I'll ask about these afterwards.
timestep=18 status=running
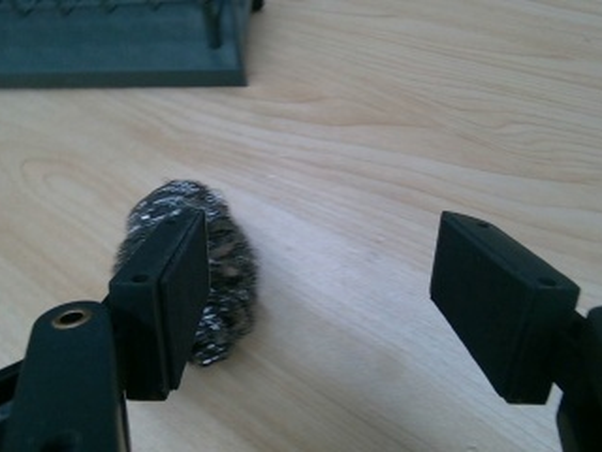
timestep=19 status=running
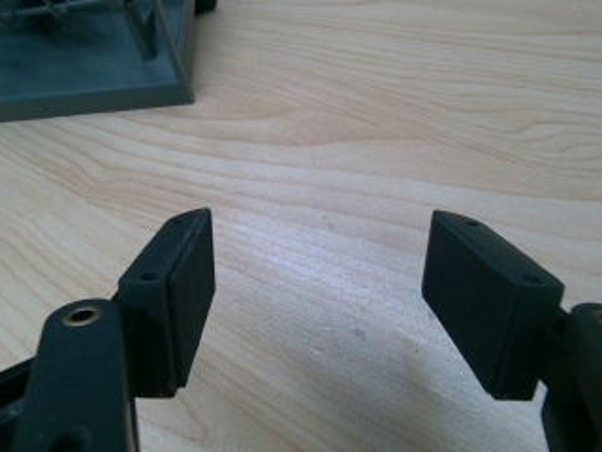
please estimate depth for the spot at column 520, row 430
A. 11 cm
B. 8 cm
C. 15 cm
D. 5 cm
A.
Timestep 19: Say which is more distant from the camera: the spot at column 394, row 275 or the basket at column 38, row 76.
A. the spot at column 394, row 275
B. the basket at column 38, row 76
B.
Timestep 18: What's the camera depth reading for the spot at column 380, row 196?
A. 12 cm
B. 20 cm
B.
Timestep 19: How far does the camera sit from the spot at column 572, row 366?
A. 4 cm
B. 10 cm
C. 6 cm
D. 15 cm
C.
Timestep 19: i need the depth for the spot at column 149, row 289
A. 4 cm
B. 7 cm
B.
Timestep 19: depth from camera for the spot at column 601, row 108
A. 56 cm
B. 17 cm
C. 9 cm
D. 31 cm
B.
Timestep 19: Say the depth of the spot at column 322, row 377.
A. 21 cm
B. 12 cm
B.
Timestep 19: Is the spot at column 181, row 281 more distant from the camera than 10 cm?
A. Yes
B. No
B.
